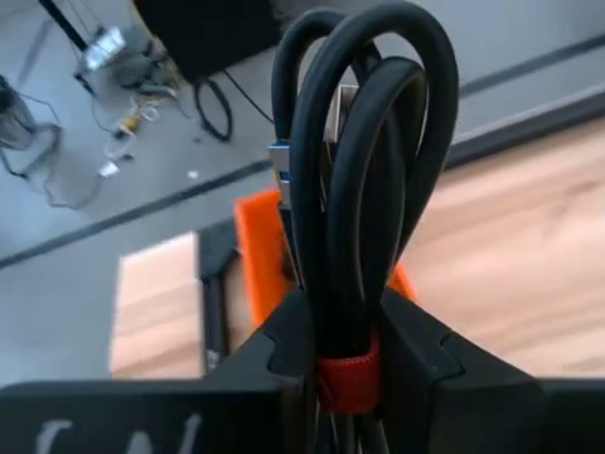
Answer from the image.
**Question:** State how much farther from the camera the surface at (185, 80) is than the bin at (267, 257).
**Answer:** 1.91 metres.

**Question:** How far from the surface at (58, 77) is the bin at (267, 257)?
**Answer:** 3.38 metres.

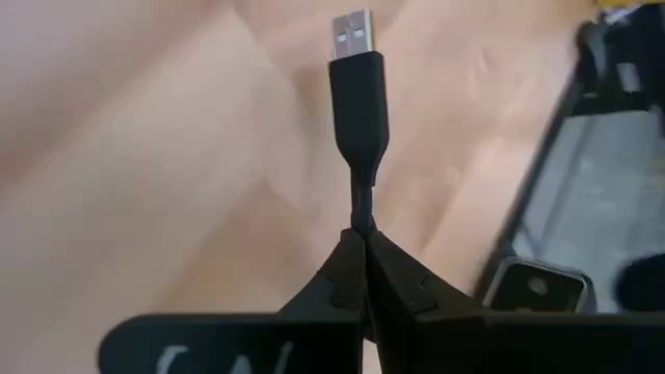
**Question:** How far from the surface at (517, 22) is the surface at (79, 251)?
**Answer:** 0.28 metres.

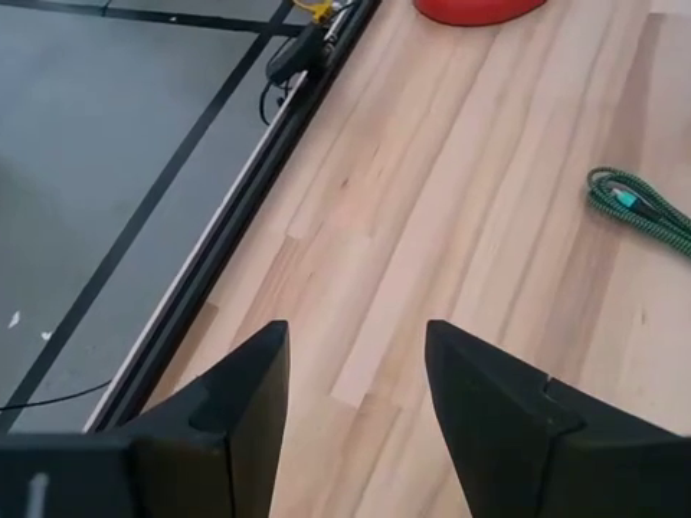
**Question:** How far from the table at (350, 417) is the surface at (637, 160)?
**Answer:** 0.28 metres.

